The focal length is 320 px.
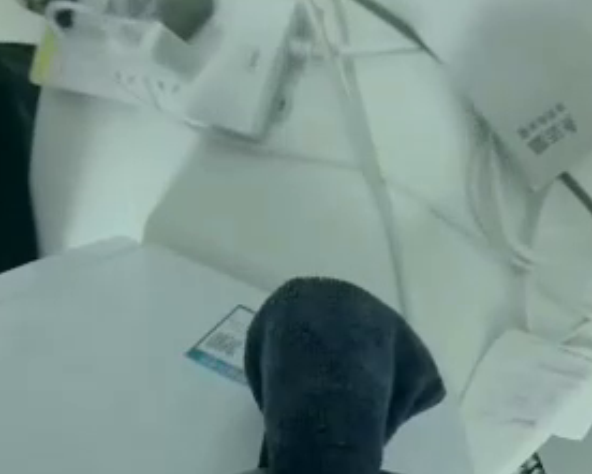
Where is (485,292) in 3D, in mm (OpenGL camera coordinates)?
(140, -36, -213)

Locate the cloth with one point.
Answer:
(339,374)

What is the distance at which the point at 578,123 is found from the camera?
0.153 metres

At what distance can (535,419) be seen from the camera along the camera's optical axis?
21.5 cm

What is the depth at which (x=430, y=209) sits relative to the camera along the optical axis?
0.218m

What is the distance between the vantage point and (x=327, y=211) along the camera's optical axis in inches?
9.55

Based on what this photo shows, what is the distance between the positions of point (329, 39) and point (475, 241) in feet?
0.565

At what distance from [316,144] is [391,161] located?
5.4cm

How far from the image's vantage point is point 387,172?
22.4cm

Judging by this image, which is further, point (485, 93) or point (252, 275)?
point (252, 275)

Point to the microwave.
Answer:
(5, 382)

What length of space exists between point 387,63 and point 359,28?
31mm

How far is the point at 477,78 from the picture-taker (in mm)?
176

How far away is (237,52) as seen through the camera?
0.709 feet

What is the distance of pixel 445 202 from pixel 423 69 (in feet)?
0.298

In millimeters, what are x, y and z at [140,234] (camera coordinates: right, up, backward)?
(-148, 6, -304)

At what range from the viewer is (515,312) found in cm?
20.7

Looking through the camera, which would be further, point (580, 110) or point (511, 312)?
point (511, 312)
